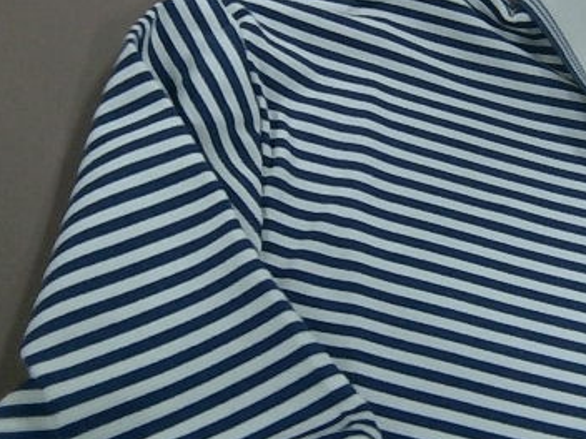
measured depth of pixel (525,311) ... 23.0 cm.
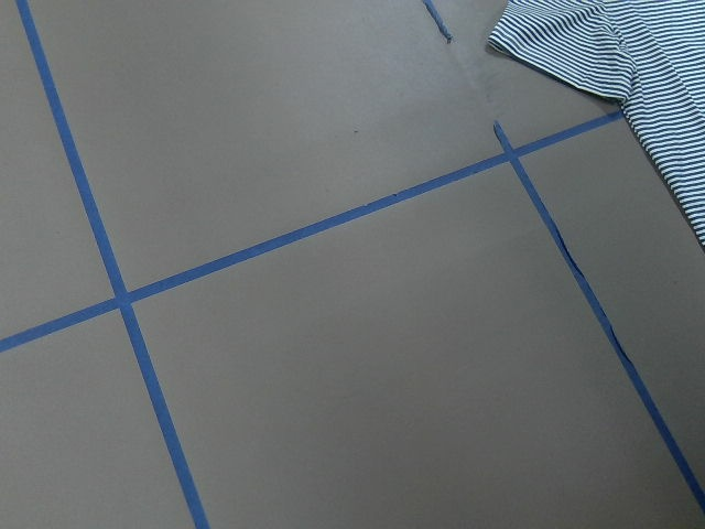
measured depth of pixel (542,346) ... 47.8 cm.
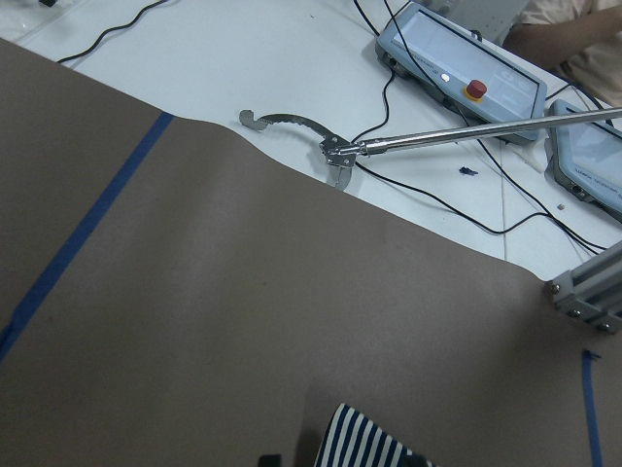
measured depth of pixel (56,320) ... 25.4 cm.
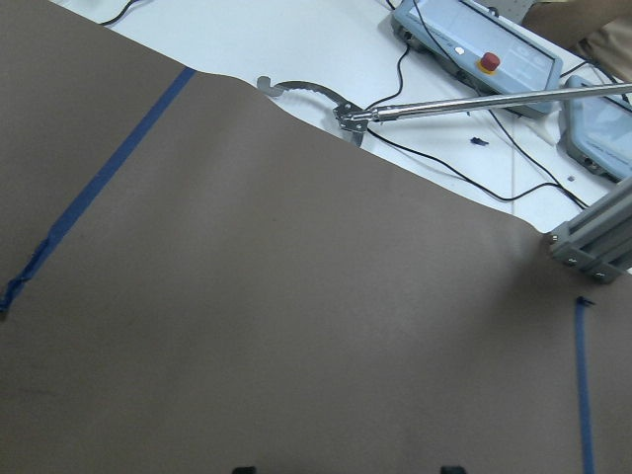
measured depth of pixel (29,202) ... 28.9 cm.
